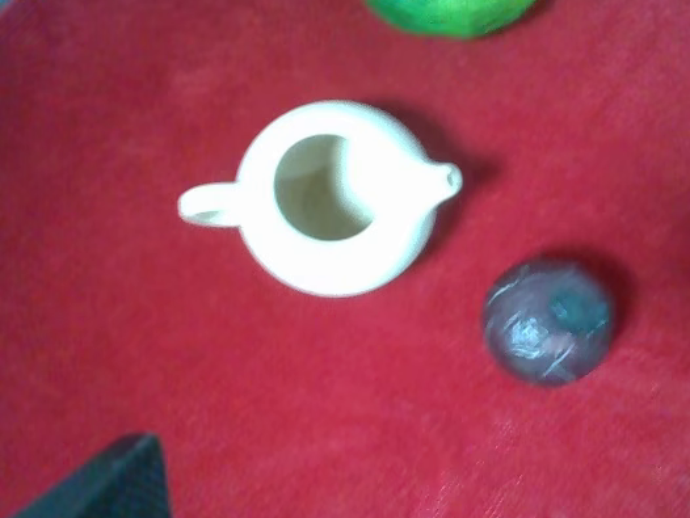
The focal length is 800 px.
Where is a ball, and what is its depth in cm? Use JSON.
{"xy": [550, 321], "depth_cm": 33.8}
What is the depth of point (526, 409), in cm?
38.5
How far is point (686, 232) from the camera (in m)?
0.39
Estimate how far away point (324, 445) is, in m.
0.39
